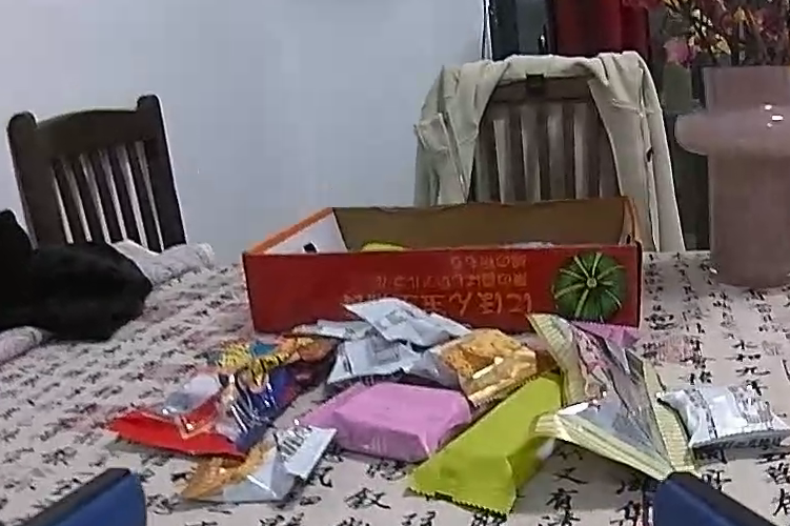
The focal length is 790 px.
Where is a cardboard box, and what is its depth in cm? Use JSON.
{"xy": [466, 262], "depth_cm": 60.7}
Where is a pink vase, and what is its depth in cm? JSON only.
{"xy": [753, 129], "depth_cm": 62.7}
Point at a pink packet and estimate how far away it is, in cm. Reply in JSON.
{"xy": [379, 419], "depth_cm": 43.0}
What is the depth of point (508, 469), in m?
0.372
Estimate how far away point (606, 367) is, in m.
0.413
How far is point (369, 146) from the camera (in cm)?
216.7
